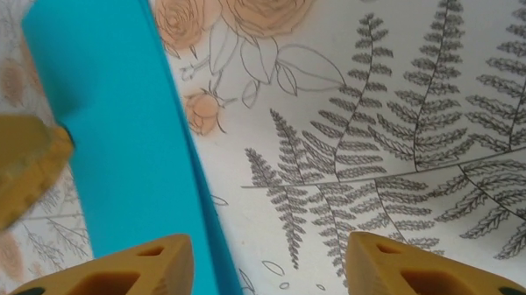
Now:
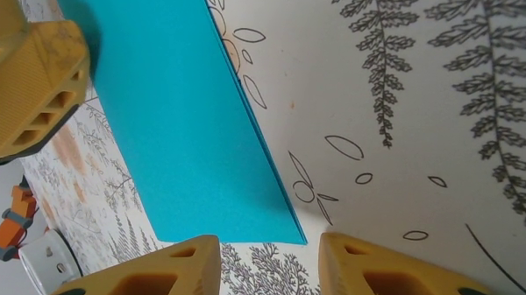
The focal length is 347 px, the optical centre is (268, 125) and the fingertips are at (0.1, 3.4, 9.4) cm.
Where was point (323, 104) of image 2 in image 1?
[261, 243]
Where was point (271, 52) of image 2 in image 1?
[231, 212]
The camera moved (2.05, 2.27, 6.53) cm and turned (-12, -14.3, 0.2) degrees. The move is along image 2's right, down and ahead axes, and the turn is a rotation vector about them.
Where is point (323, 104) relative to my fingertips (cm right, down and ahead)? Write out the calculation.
Match in image 1: (261, 243)
Lens distortion: small
Corrected for the turn = (261, 243) rotated by (12, 14.3, -0.2) degrees = (348, 168)
Disparity in y = 168 - 104 = 64 px
Pixels from centre = 168 - 125 = 43 px
Depth = (focal length × move down - pixels from centre × move ahead) / disparity = (347 × 2.27 - 43 × 6.53) / 64 = (787.69 - 280.79) / 64 = 506.9 / 64 = 7.9 cm
Right of the camera = (x - centre x) × depth / focal length = (323 - 268) × 7.9 / 347 = 1.3 cm
Down from the camera = (y - centre y) × depth / focal length = (104 - 125) × 7.9 / 347 = -0.5 cm
Offset = (right, down, depth) - fingertips = (1.3, -0.5, 7.9) - (0.1, 3.4, 9.4) = (1.2, -3.9, -1.5) cm
If I closed now, would that point be between the fingertips? no
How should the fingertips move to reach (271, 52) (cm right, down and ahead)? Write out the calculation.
Match in image 1: (231, 212)
Lens distortion: small
Corrected for the turn = (231, 212) rotated by (12, 14.3, -0.2) degrees = (318, 137)
Disparity in y = 137 - 52 = 85 px
Pixels from centre = 137 - 125 = 12 px
Depth = (focal length × move down - pixels from centre × move ahead) / disparity = (347 × 2.27 - 12 × 6.53) / 85 = (787.69 - 78.36) / 85 = 709.33 / 85 = 8.3 cm
Right of the camera = (x - centre x) × depth / focal length = (271 - 268) × 8.3 / 347 = 0.1 cm
Down from the camera = (y - centre y) × depth / focal length = (52 - 125) × 8.3 / 347 = -1.7 cm
Offset = (right, down, depth) - fingertips = (0.1, -1.7, 8.3) - (0.1, 3.4, 9.4) = (0.0, -5.1, -1.1) cm
If I closed now, would that point be between the fingertips? no
